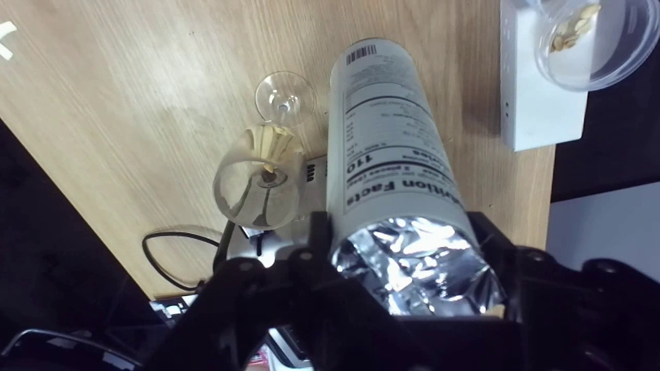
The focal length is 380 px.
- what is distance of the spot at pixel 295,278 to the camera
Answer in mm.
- about 116 millimeters
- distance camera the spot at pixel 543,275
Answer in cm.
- about 11 centimeters
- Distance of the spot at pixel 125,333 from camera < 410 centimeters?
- yep
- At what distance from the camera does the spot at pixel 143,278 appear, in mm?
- about 704 millimeters
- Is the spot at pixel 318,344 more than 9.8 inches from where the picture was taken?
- nope
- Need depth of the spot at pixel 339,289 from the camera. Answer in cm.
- about 10 centimeters
